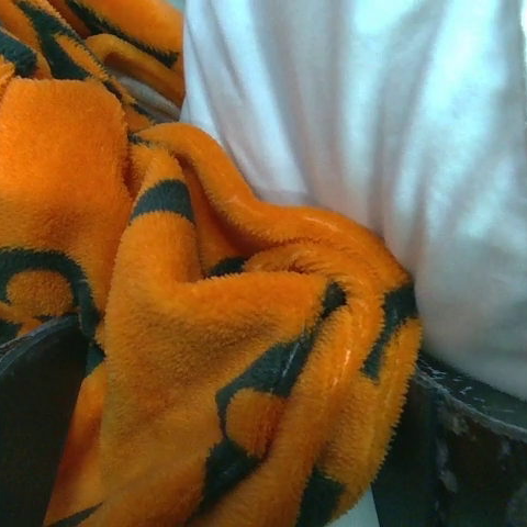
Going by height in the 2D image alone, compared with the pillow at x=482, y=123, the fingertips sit lower.
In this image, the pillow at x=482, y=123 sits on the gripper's right.
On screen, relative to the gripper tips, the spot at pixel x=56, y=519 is lower.
